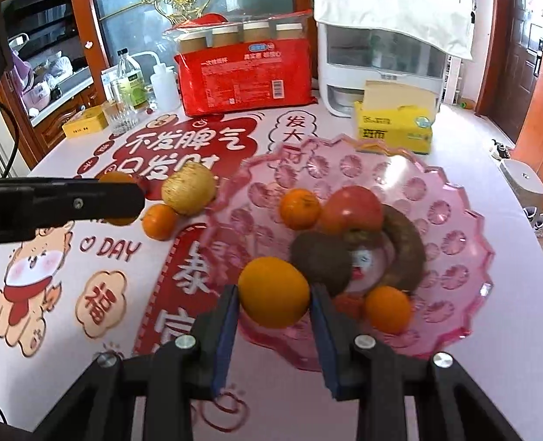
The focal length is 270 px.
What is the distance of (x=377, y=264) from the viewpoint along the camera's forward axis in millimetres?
265

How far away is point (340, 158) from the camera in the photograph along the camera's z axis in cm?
31.9

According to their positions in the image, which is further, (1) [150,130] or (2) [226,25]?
(1) [150,130]

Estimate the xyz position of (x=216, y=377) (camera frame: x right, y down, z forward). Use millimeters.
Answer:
(-17, 47, 69)

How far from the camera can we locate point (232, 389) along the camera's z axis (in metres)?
0.195

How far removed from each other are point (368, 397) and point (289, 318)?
0.057 m

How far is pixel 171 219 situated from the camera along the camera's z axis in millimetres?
305

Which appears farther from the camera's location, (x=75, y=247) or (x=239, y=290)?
(x=75, y=247)

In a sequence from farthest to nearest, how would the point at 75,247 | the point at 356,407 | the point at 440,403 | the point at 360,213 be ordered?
the point at 75,247
the point at 360,213
the point at 356,407
the point at 440,403

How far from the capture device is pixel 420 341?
0.503ft

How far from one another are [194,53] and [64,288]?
0.483m

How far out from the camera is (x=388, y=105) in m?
0.393

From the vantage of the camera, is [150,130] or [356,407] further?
[150,130]

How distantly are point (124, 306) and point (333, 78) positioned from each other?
489 millimetres

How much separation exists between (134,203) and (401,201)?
279 mm

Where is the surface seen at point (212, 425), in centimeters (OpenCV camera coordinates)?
(-5.1, 17.3, 17.2)

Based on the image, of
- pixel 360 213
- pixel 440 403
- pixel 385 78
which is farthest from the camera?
pixel 385 78

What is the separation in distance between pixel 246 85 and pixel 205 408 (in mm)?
549

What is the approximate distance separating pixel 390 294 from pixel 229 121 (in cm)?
46.6

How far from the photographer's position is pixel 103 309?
0.829ft

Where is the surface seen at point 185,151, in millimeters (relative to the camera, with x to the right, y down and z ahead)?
(-159, -127, 460)

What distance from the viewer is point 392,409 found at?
4.8 cm

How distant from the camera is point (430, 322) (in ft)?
0.560
